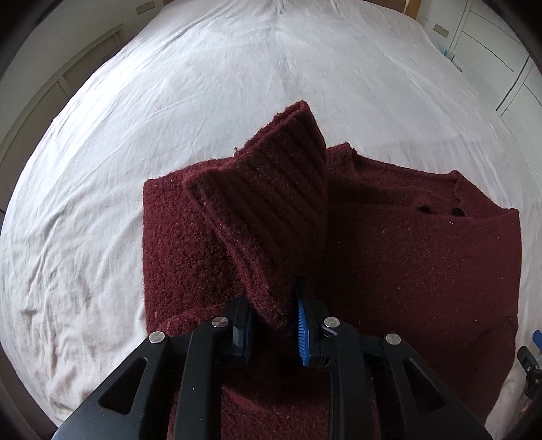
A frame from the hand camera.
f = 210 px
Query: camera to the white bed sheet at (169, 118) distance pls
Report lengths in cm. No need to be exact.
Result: That's 22cm.
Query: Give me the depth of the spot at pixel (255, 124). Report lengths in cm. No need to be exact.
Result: Approximately 22cm.
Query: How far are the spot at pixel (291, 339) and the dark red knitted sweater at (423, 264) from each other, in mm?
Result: Around 134mm.
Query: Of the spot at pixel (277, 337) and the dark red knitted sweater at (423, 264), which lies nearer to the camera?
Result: The spot at pixel (277, 337) sits closer.
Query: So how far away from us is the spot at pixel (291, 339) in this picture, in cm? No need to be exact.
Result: Its depth is about 9cm.
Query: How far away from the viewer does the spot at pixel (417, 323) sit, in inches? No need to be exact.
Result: The spot at pixel (417, 323) sits about 5in away.
